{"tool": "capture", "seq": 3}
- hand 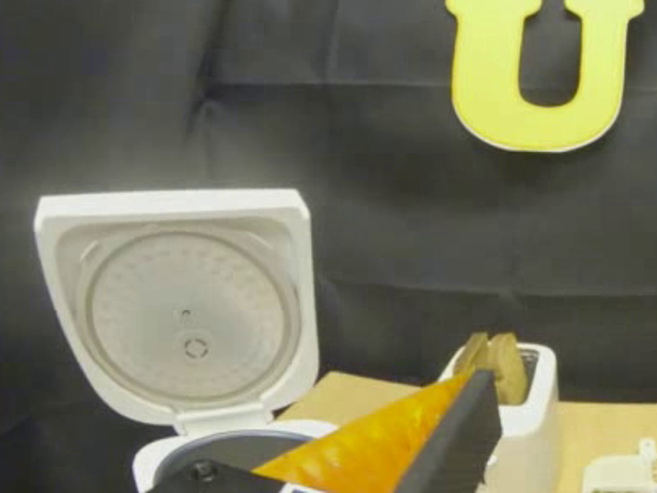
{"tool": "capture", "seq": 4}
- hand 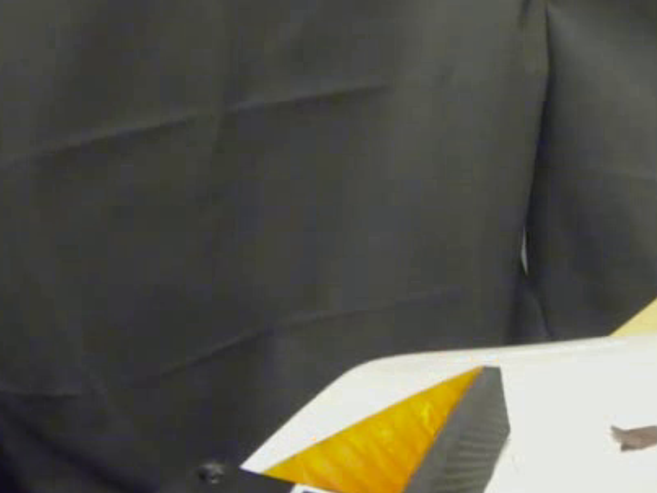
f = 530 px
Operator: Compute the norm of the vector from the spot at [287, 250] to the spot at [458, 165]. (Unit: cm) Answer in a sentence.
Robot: A string stretched from the spot at [287, 250] to the spot at [458, 165] would measure 33.2 cm.
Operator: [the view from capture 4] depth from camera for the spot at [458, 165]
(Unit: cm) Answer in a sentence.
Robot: Seen from the camera, the spot at [458, 165] lies at a depth of 85.3 cm.
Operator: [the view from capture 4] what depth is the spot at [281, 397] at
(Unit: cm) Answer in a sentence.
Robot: The spot at [281, 397] appears at a camera distance of 94.6 cm.
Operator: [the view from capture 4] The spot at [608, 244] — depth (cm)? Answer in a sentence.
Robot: The spot at [608, 244] appears at a camera distance of 83.2 cm.
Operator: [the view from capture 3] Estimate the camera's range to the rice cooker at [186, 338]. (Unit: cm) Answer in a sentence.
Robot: The z-distance from the camera to the rice cooker at [186, 338] is 50.0 cm.
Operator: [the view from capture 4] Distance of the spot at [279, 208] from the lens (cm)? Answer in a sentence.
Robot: The spot at [279, 208] has a depth from the camera of 82.0 cm.
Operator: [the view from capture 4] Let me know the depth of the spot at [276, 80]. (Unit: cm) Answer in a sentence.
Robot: Measured from the camera, the spot at [276, 80] is 74.6 cm away.
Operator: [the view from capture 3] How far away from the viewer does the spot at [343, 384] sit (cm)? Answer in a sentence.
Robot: Looking through the camera, the spot at [343, 384] is about 101.0 cm away.
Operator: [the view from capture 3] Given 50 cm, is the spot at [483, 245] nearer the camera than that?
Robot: Nope
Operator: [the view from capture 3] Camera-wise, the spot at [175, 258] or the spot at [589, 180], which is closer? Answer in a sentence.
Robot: Between the spot at [175, 258] and the spot at [589, 180], the one closer to the camera is the spot at [175, 258].
